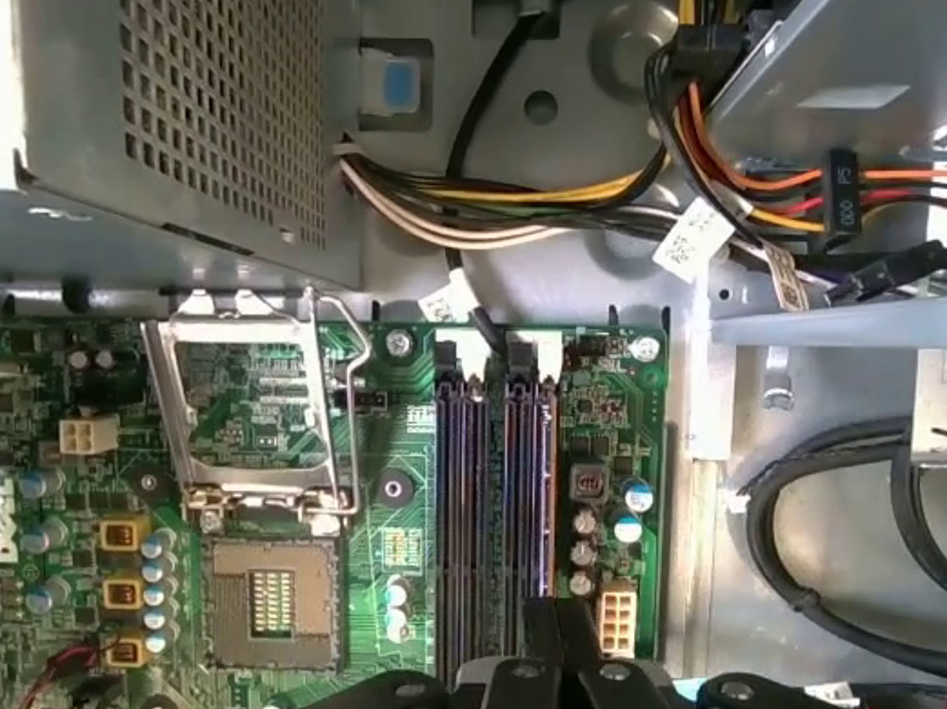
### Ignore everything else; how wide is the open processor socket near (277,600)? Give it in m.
Just about 0.039 m.

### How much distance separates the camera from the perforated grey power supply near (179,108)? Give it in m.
0.099 m.

